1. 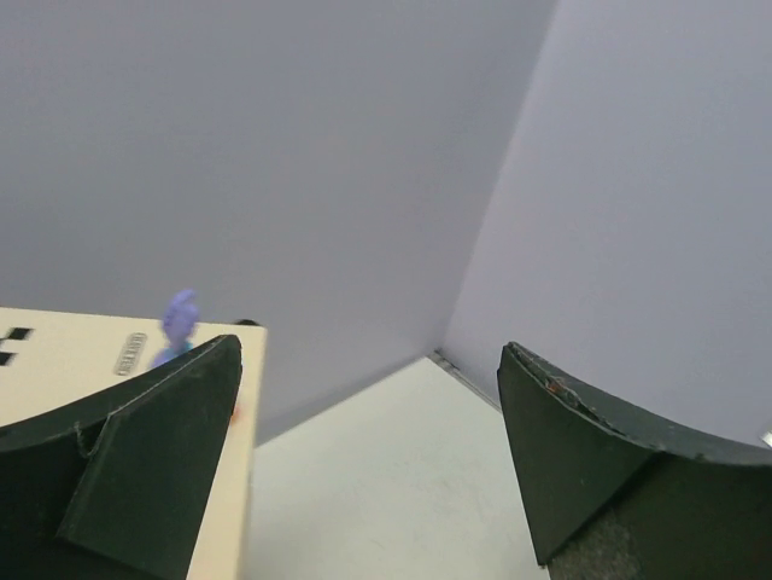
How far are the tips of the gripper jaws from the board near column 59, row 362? About 263 mm.
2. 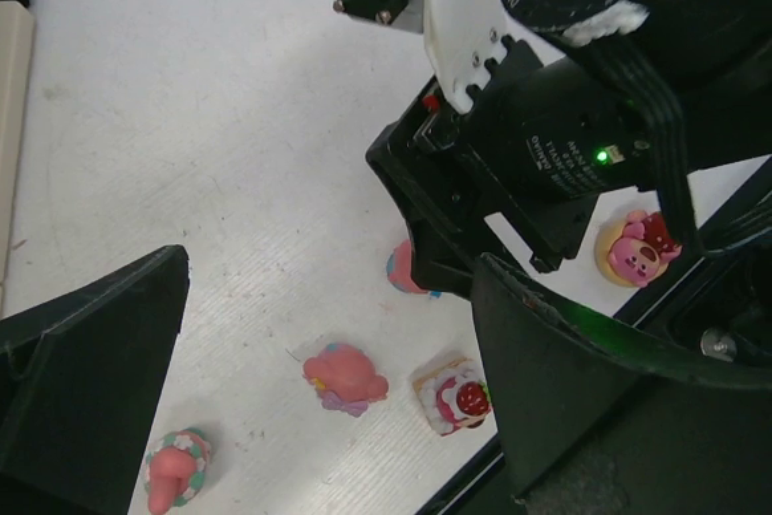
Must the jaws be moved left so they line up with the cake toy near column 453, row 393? No
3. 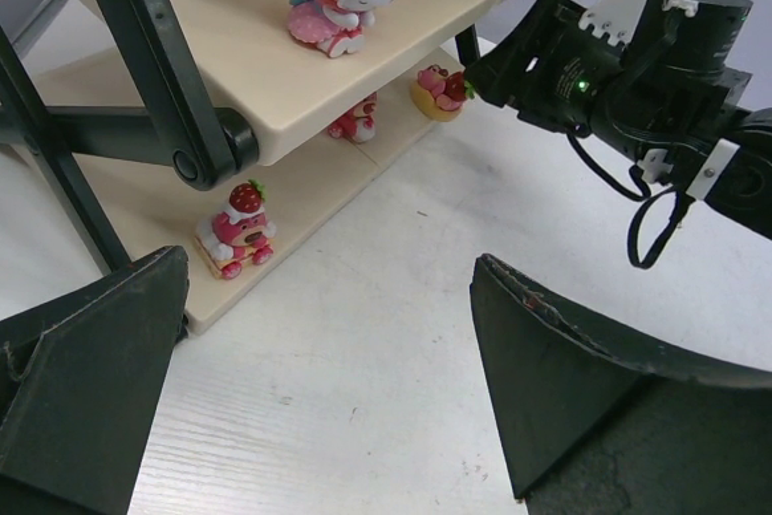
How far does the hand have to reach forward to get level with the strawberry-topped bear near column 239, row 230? 126 mm ahead.
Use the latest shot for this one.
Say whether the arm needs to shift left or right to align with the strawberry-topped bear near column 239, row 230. Going by the photo, left.
